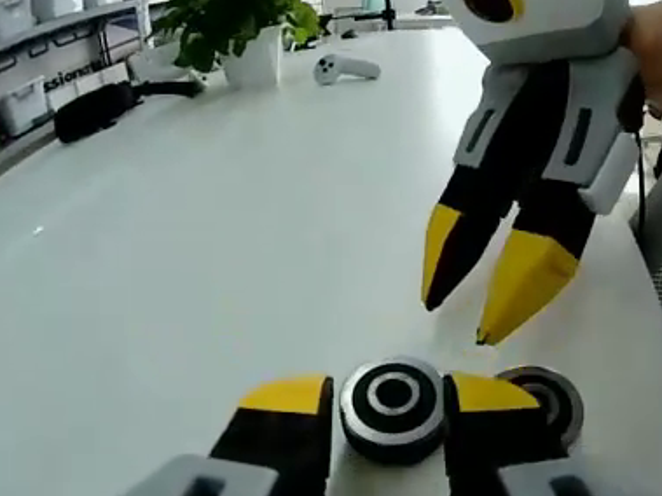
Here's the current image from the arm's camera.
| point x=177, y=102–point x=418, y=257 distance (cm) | 78.0 |
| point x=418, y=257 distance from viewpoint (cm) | 22.2 |
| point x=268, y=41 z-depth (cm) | 67.0 |
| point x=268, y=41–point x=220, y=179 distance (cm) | 46.7 |
